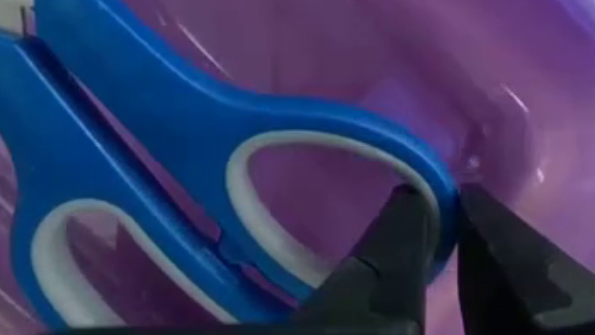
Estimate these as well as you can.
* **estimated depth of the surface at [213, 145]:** 104 millimeters
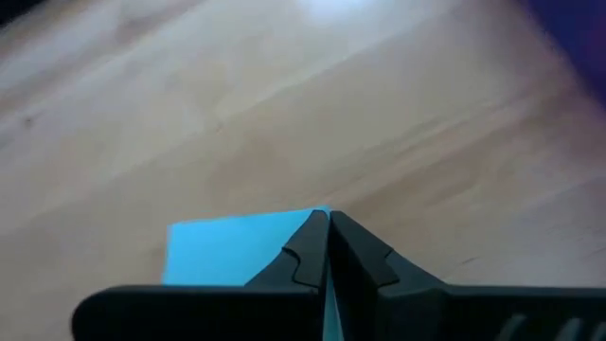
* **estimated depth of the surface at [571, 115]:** 109 millimeters
